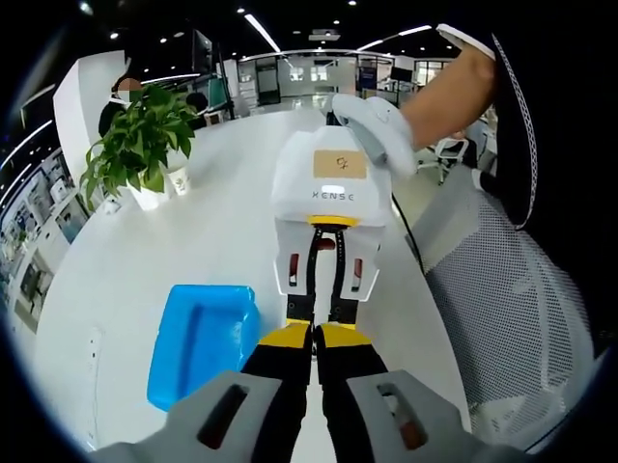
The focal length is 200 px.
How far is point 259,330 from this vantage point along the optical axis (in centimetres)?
22.9

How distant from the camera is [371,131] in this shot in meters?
0.093

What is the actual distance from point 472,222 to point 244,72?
20.483ft

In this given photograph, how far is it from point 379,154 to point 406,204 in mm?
1718

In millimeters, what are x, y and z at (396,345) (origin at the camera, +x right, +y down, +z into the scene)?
(101, 138, 204)

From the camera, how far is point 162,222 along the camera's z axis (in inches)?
16.23

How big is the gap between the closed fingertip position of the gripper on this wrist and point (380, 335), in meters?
0.146

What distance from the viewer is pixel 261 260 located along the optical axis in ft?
1.034

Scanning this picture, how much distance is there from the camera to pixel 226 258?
0.320 m

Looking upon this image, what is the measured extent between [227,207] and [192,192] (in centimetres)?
17.8

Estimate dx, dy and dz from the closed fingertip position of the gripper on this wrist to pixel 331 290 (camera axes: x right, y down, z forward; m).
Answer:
(0.023, 0.022, 0.155)

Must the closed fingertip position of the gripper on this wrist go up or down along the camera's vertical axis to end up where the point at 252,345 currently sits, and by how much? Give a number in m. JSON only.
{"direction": "down", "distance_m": 0.071}

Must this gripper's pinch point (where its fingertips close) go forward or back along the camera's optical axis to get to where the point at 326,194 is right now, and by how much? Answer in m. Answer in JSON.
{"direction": "back", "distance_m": 0.024}

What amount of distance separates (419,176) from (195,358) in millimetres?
2397

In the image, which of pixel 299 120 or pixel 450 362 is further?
pixel 299 120

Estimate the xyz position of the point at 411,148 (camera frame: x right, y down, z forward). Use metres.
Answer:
(0.052, -0.044, 0.091)

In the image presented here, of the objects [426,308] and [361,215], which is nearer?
[361,215]

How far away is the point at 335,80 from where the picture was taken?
4250 millimetres

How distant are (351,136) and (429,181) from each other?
88.64 inches

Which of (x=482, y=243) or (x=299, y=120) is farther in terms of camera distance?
(x=299, y=120)

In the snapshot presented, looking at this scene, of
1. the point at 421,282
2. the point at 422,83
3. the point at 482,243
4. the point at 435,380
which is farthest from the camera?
the point at 422,83

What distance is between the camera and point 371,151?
3.79 inches

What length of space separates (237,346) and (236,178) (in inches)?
17.90

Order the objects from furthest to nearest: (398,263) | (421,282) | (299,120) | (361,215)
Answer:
1. (299,120)
2. (398,263)
3. (421,282)
4. (361,215)

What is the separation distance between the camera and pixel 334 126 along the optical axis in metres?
0.099

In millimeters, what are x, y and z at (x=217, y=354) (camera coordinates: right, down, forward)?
(-118, 153, 200)

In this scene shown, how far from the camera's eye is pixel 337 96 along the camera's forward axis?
96mm
